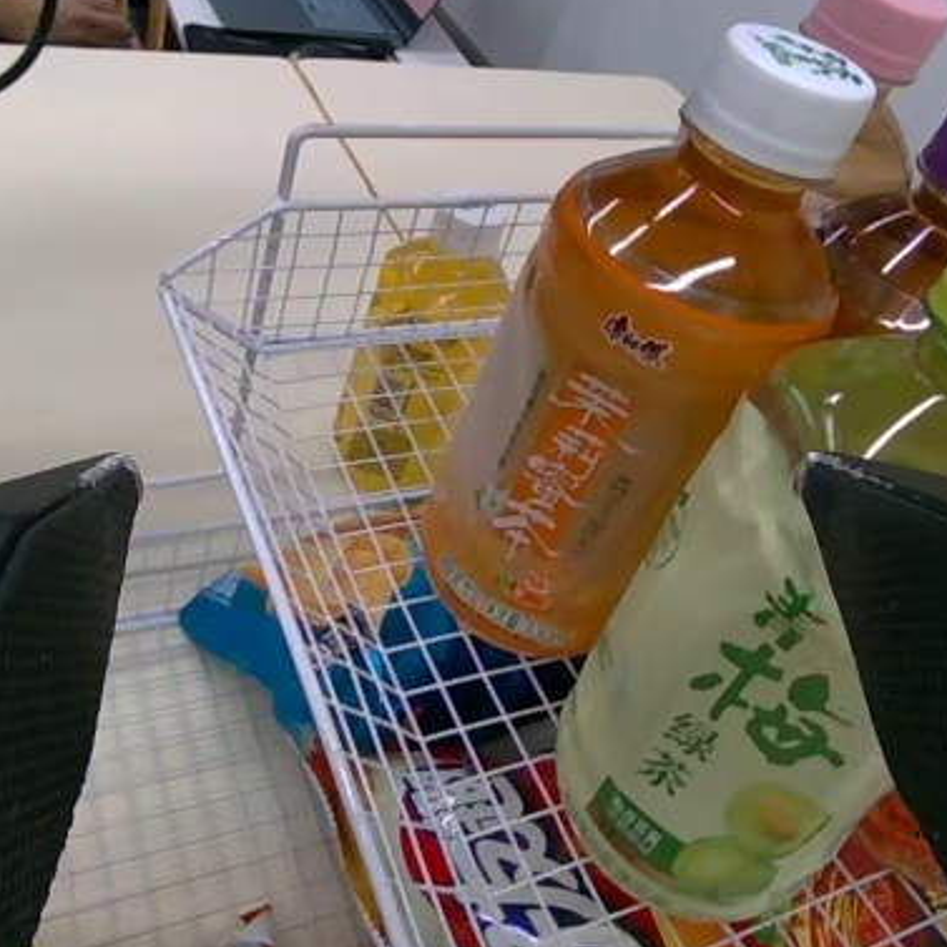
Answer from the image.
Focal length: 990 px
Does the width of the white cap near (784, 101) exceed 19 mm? Yes
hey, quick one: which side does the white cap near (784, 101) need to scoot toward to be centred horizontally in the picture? Left
